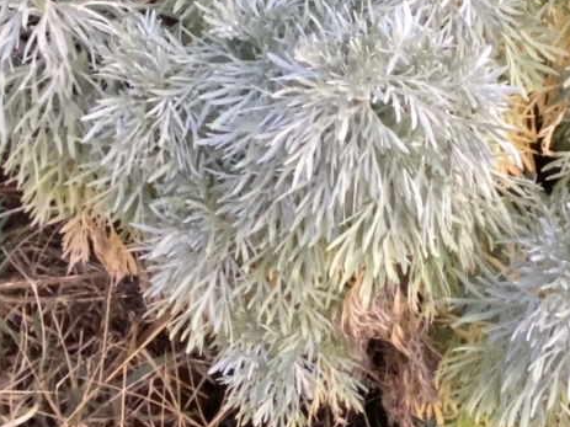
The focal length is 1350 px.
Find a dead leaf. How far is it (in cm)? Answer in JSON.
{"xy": [97, 243], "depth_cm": 83.8}
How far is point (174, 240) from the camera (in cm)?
74.1
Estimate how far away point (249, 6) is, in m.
0.727
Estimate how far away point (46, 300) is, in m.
1.033
